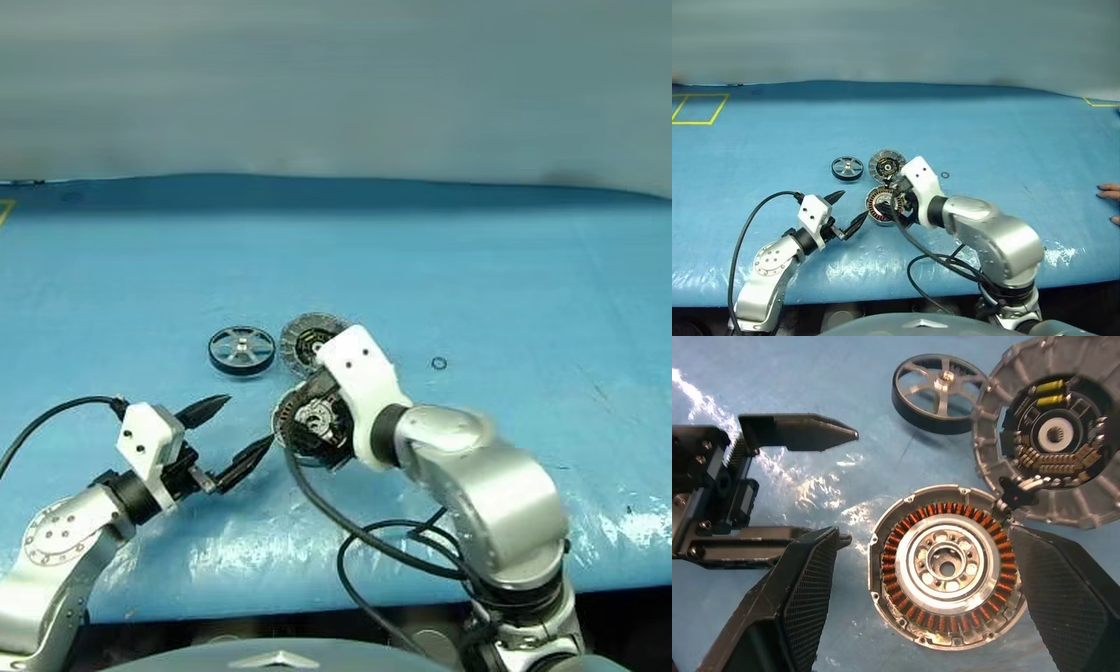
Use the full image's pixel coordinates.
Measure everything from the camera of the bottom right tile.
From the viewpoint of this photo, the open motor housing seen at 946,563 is 18.8 centimeters away.
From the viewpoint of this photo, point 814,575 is 7.7 centimeters away.
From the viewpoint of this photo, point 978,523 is 19.7 centimeters away.
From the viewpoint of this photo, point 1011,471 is 17.7 centimeters away.
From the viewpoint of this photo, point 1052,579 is 7.7 centimeters away.
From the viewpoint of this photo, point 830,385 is 35.4 centimeters away.
